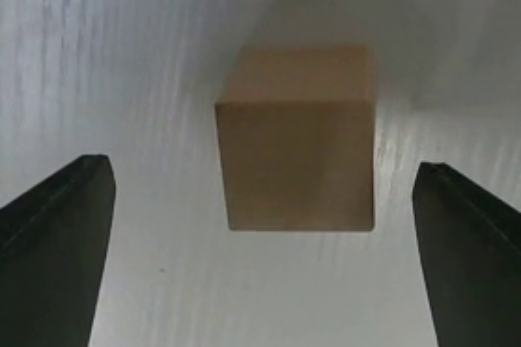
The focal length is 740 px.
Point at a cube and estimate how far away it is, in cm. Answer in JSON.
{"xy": [295, 111], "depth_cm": 13.6}
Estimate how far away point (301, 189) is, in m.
0.143
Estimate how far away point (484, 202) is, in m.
0.120
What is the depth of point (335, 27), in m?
0.160
